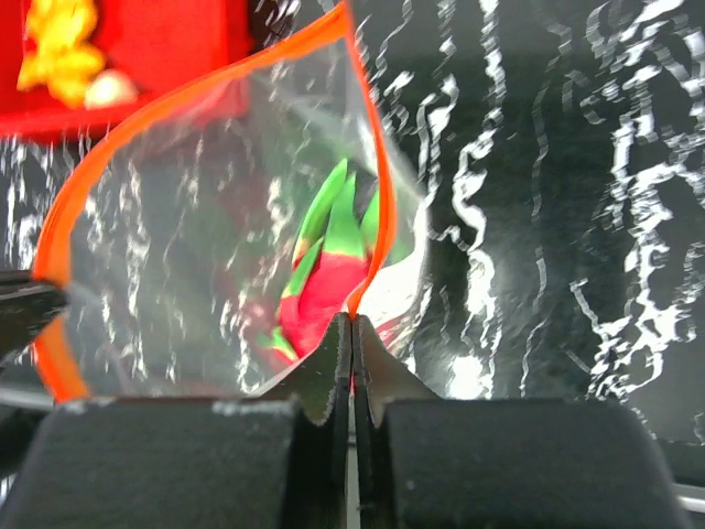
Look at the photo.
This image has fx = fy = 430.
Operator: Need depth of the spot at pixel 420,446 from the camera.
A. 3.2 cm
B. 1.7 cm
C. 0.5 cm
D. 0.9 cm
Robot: A
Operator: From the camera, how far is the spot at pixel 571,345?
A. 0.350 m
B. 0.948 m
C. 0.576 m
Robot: A
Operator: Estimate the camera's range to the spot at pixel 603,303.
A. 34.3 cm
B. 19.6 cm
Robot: A
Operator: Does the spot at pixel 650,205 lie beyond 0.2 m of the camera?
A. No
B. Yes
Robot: B
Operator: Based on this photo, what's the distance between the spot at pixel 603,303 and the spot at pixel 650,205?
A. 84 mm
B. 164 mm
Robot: A
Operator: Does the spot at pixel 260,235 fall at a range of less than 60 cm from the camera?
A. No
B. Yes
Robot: B
